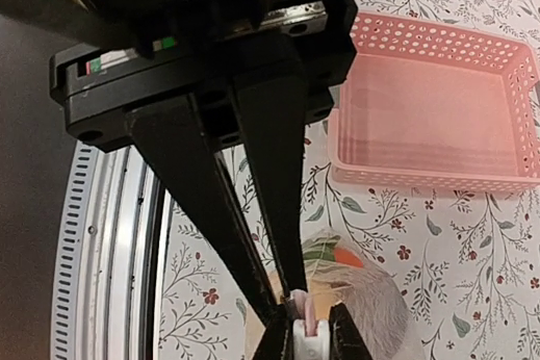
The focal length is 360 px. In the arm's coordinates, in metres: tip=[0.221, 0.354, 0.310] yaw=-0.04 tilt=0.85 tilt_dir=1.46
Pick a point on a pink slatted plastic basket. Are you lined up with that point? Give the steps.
Pink slatted plastic basket: at (435, 113)
Going straight down, the gripper lands at: (311, 316)
Offset right in the picture ≈ 0.198 m
Offset up in the picture ≈ 0.217 m
Picture right, in the arm's axes = (cos(yaw), sin(yaw)) = (cos(-0.04), sin(-0.04)) = (0.999, -0.040)
Picture up, in the arm's axes = (-sin(yaw), cos(yaw)) = (0.040, 0.999)
Move = offset right × picture right + offset up × picture up = 0.198 × (0.999, -0.040) + 0.217 × (0.040, 0.999) = (0.206, 0.209) m
Goal = tip + move = (0.221, 0.354) + (0.206, 0.209) = (0.427, 0.563) m
Distance to move = √(0.206² + 0.209²) = 0.293 m
Lined up (within 0.02 m)? 0.293 ≥ 0.02, so no
